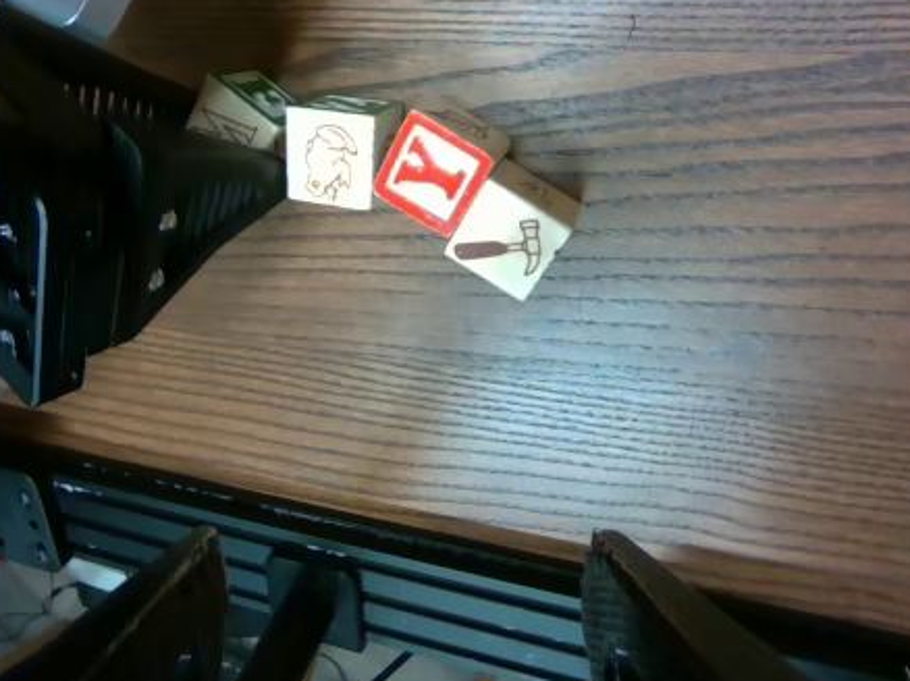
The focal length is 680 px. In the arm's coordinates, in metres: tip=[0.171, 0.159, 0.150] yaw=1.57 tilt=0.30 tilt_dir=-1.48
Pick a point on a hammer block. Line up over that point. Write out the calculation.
Hammer block: pixel (520, 221)
Where the gripper would land: (527, 255)
Error right in the picture ≈ -0.003 m
Error up in the picture ≈ 0.011 m
Picture right, in the arm's axes = (cos(yaw), sin(yaw)) = (cos(1.57), sin(1.57)) = (0.001, 1.000)
Picture up, in the arm's axes = (-sin(yaw), cos(yaw)) = (-1.000, 0.001)
Move = error right · picture right + error up · picture up = -0.003 · (0.001, 1.000) + 0.011 · (-1.000, 0.001) = (-0.011, -0.003) m
Target = tip + move = (0.171, 0.159) + (-0.011, -0.003) = (0.160, 0.156) m
Distance to move = √((-0.011)² + (-0.003)²) = 0.011 m
Lined up to begin with (within 0.02 m)? 0.011 < 0.02, so yes
